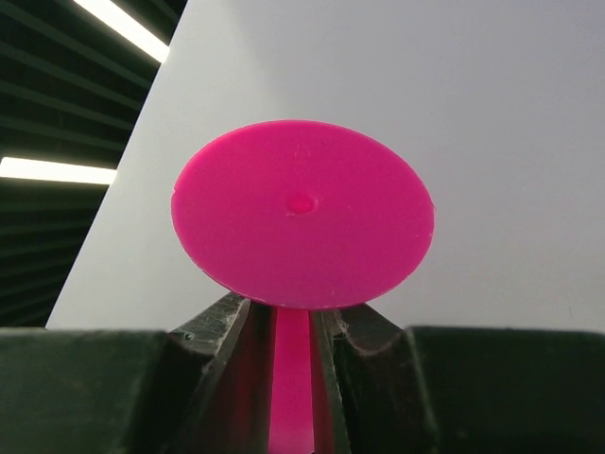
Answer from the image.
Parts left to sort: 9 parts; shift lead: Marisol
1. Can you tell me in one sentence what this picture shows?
A dark gripper is around the stem of a bright pink object with a flat oval face, in front of a pale surface.
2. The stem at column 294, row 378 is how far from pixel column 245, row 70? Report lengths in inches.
23.5
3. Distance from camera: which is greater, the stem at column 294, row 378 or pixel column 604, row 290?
pixel column 604, row 290
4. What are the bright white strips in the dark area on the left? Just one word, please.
Lights
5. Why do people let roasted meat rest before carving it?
Resting helps the meat hold on to its juices so it stays moist when cut.
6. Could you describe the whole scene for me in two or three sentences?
A bright pink piece with a flat, rounded face and a straight stem sits between two dark gripper jaws. Behind it is a large plain pale grey surface. On the left there is a dark area with slats and two glowing strips of light.
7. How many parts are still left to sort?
9 parts
